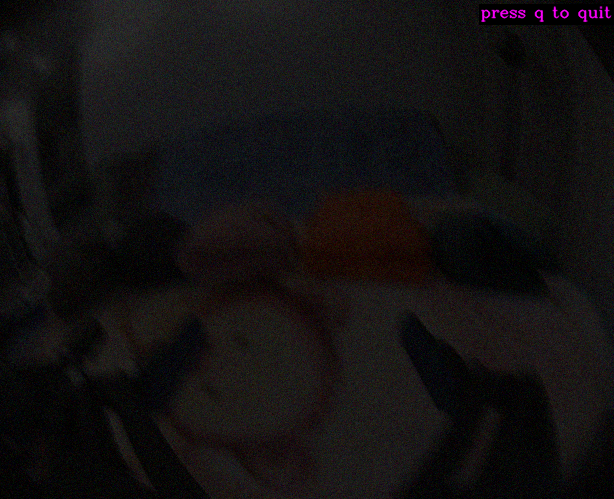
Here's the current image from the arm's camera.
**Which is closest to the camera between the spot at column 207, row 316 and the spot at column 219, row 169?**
The spot at column 207, row 316.

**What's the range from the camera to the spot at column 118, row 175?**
1099 millimeters.

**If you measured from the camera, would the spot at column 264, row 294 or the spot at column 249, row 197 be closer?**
The spot at column 264, row 294.

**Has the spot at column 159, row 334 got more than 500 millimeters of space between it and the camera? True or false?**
False.

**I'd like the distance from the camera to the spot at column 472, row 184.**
938 millimeters.

